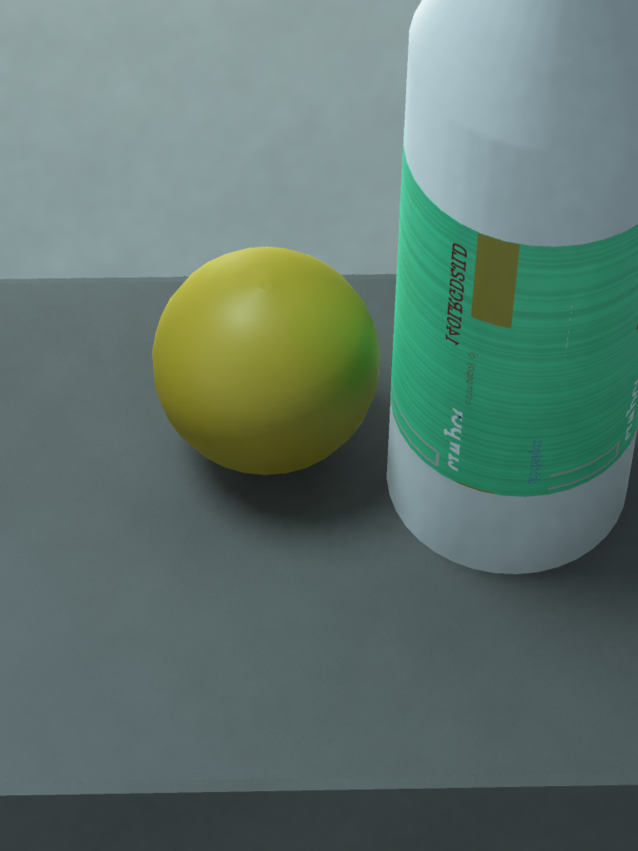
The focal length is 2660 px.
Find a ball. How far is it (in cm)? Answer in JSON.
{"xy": [266, 361], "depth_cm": 78.7}
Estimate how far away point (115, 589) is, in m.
0.811
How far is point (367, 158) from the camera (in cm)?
165.2
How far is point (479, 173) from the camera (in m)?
0.685
